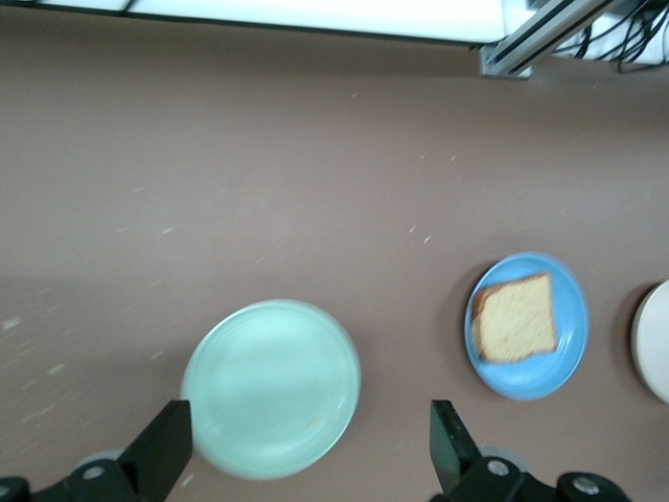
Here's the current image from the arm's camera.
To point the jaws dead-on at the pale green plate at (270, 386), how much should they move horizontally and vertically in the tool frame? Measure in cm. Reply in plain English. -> The alignment correction needed for the pale green plate at (270, 386) in the gripper's frame is 7.1 cm to the left and 12.2 cm down.
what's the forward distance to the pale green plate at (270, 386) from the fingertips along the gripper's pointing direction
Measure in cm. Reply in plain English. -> In the pointing direction, the distance still to close between the jaws and the pale green plate is 30.8 cm.
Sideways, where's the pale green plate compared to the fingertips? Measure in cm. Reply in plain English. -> Compared with the fingertips, the pale green plate sits off to the side by 7.1 cm to the left.
